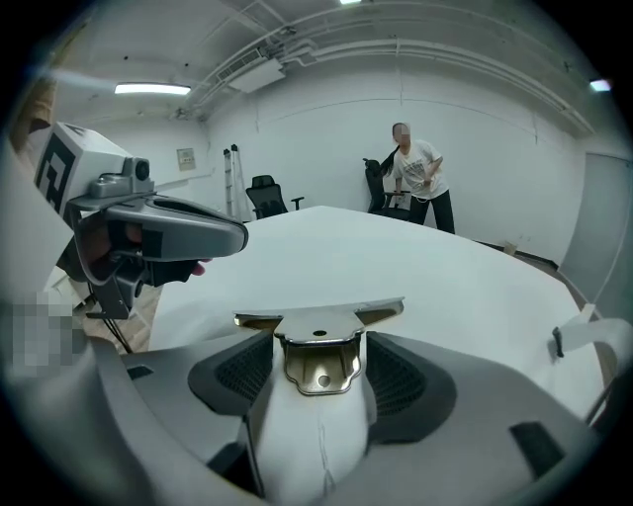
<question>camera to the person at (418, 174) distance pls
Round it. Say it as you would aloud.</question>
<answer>Four feet</answer>
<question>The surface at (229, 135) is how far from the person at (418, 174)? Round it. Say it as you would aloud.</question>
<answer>Twelve feet</answer>
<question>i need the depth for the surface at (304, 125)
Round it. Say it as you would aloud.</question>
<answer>Seven feet</answer>
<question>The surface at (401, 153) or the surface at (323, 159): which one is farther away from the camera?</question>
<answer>The surface at (323, 159)</answer>
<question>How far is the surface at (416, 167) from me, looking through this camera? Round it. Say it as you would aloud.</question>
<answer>Four feet</answer>
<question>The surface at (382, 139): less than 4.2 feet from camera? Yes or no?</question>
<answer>No</answer>
